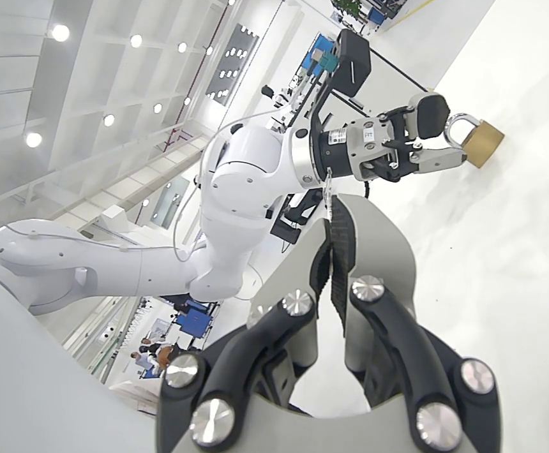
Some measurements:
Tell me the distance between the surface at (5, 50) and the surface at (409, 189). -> 3.93 m.
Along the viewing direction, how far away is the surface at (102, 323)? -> 4.50 m.
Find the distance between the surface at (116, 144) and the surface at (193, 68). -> 2.00 m.
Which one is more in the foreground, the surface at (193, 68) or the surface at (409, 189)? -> The surface at (409, 189).
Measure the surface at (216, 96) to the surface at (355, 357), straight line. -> 6.37 m.
